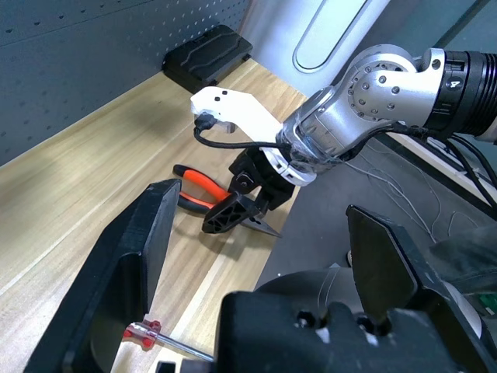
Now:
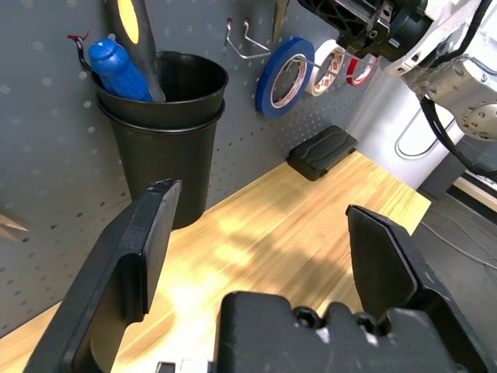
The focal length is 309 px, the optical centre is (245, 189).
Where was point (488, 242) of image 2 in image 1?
[373, 156]
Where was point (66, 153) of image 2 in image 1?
out of view
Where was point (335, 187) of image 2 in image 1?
hidden
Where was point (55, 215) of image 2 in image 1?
out of view
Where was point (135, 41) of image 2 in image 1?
out of view
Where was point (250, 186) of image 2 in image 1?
[110, 106]
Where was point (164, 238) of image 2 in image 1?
on the gripper
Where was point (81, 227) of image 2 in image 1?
out of view
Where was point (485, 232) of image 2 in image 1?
[371, 147]
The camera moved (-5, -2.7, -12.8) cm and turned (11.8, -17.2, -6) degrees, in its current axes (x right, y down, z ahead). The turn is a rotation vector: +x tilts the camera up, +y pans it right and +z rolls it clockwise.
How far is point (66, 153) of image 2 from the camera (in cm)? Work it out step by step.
Match in image 1: out of view, so can't triangulate
Estimated depth ~ 23.6 cm
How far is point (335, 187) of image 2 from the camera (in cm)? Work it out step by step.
Match in image 1: hidden, so can't triangulate
Estimated depth ~ 62.5 cm
